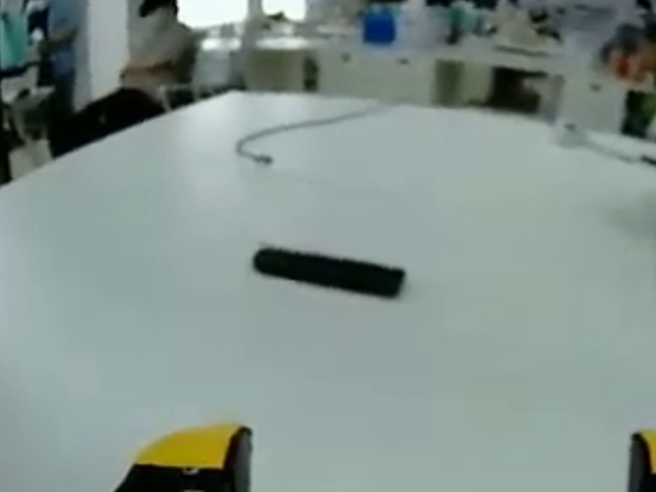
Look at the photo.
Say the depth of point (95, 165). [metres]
It's about 0.770 m away.

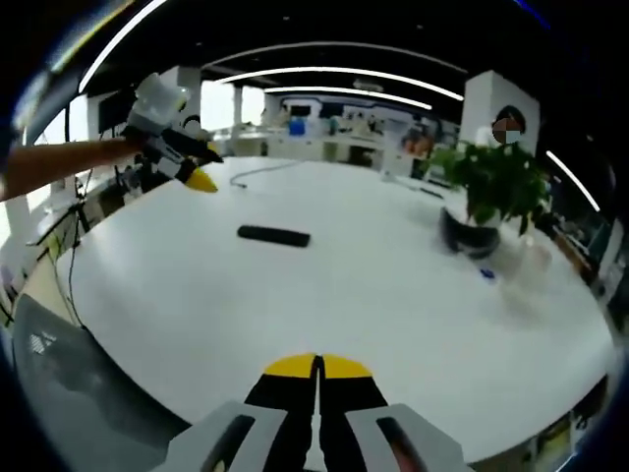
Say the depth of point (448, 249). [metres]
It's about 0.432 m away.

